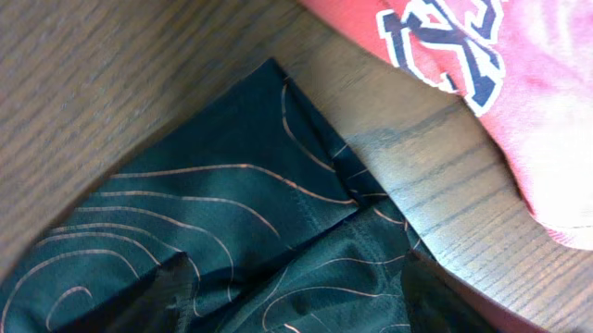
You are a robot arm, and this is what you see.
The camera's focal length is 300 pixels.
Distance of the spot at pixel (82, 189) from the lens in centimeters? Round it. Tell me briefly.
About 13 centimetres.
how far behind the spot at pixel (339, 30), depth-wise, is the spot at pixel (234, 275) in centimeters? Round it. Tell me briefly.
Just about 3 centimetres.
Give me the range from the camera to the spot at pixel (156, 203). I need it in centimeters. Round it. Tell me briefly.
14 centimetres from the camera.
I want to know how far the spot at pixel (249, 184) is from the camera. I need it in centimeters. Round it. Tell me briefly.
Looks like 14 centimetres.
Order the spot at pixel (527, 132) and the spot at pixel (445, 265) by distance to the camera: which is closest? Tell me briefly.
The spot at pixel (527, 132) is nearer.
